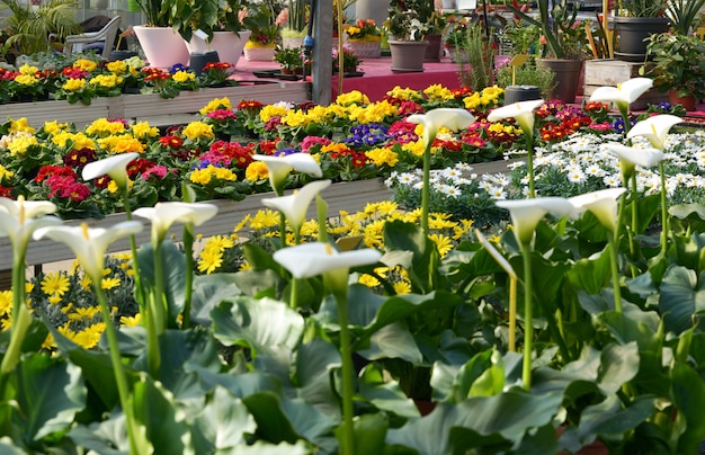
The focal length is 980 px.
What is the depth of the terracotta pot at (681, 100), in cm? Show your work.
Edge pixels: (668, 95), (696, 105)
Actual size ≈ 22.7 cm
Size in pixels = √((696 - 668)² + (105 - 95)²) = 30 px
Depth = focal length × actual size / size in pixels = 980 × 22.7 / 30 = 741.5 cm
